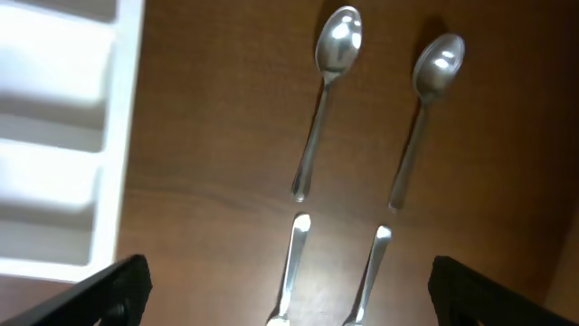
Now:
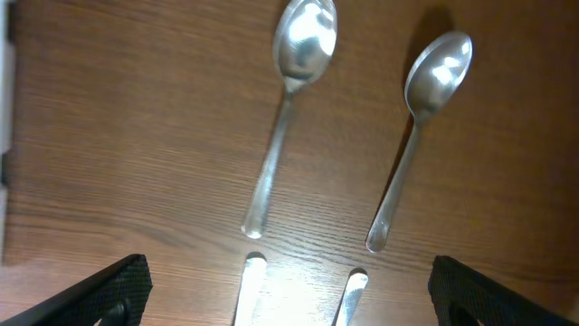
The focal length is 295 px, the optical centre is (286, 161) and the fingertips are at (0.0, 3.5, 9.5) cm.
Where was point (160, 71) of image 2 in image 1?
[231, 71]
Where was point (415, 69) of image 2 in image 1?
[421, 62]
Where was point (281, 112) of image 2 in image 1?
[320, 99]
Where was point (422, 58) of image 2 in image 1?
[426, 54]
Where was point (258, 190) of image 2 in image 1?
[303, 162]
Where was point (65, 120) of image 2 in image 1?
[163, 110]
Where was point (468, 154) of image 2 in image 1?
[465, 127]
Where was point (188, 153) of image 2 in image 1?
[251, 133]
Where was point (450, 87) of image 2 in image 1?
[448, 75]
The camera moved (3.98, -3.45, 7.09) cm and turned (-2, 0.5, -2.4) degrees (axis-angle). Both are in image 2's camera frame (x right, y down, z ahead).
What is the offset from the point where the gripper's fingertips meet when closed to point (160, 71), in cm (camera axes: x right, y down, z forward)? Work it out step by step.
In image 1: (231, 71)
Lens distortion: small
With the camera's turn undone = (231, 71) rotated by (2, -0.5, 2.4) degrees = (232, 57)
Parallax in x = 232 - 160 = 72 px
Pixels from centre = 232 - 286 = -54 px
Depth = (focal length * move right - pixels from centre * move ahead) / parallax = (295 * 3.98 - (-54) * 7.09) / 72 = (1174.1 - (-382.86)) / 72 = 1556.96 / 72 = 21.6 cm
Right of the camera: about -9.3 cm
Down from the camera: about -6.7 cm
Offset = (right, down, depth) - fingertips = (-9.3, -6.7, 21.6) - (0.0, 3.5, 9.5) = (-9.3, -10.2, 12.1) cm
Between the fingers? no
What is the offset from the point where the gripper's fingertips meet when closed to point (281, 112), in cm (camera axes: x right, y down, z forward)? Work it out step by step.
In image 1: (320, 99)
Lens distortion: small
With the camera's turn undone = (320, 99) rotated by (2, -0.5, 2.4) degrees = (320, 90)
Parallax in x = 320 - 281 = 39 px
Pixels from centre = 320 - 286 = 34 px
Depth = (focal length * move right - pixels from centre * move ahead) / parallax = (295 * 3.98 - 34 * 7.09) / 39 = (1174.1 - 241.06) / 39 = 933.04 / 39 = 23.9 cm
Right of the camera = (x - centre x) * depth / focal length = (281 - 286) * 23.9 / 295 = -0.4 cm
Down from the camera = (y - centre y) * depth / focal length = (112 - 161) * 23.9 / 295 = -4.0 cm
Offset = (right, down, depth) - fingertips = (-0.4, -4.0, 23.9) - (0.0, 3.5, 9.5) = (-0.4, -7.5, 14.4) cm
Between the fingers? no
